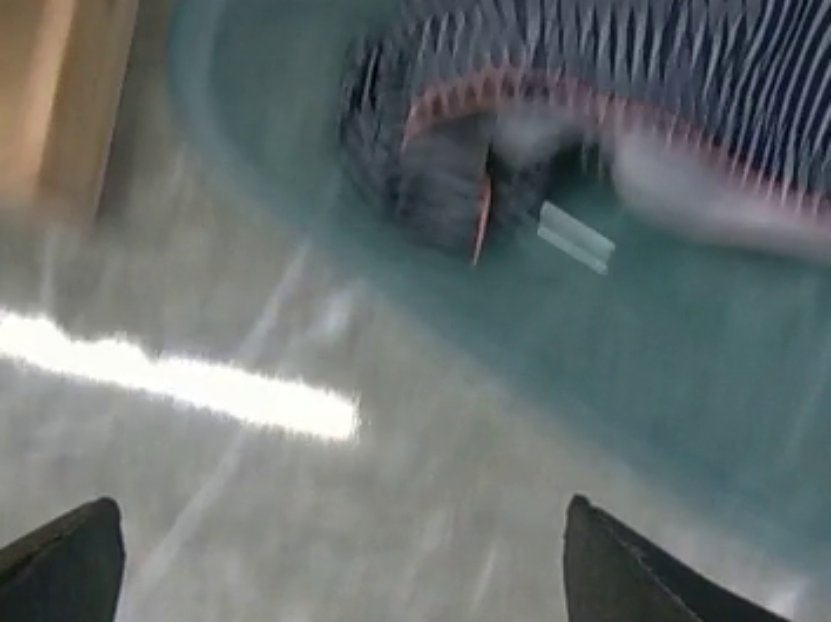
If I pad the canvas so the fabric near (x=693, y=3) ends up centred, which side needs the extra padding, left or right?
Right.
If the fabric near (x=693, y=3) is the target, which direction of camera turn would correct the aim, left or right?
Right.
